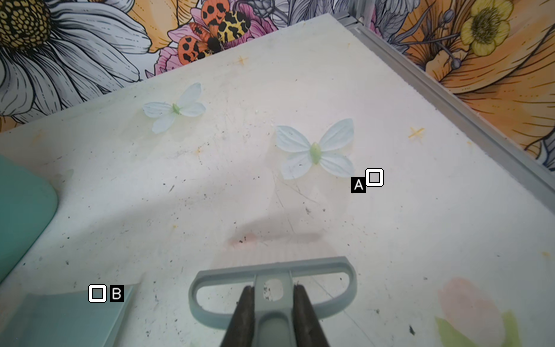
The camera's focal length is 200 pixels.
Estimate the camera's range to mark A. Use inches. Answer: 9 in
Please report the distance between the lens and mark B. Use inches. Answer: 8 in
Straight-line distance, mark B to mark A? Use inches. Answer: 13 in
